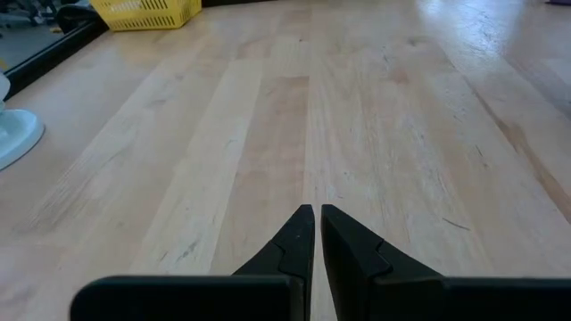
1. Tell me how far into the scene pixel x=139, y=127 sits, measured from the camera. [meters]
0.257 meters
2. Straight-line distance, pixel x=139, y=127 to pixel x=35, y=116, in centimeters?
11.0 centimeters
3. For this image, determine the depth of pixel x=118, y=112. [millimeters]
280 millimeters
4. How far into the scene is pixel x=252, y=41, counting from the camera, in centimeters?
37.5 centimeters
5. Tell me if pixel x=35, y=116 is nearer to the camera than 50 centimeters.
yes
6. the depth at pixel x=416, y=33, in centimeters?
33.8 centimeters
